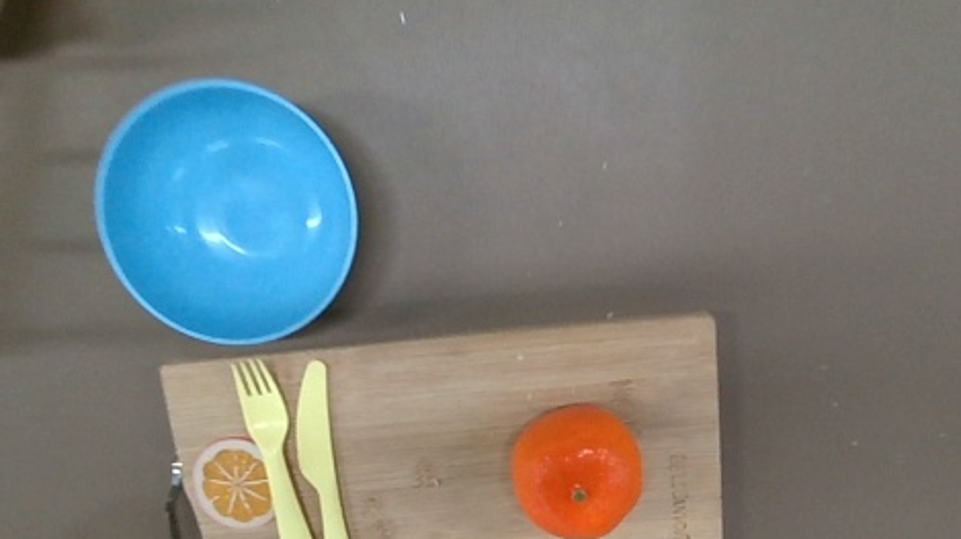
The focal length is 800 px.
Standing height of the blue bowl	4.8 centimeters
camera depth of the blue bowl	44.7 centimeters
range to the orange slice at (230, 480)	48.1 centimeters
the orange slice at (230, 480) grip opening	4.6 centimeters
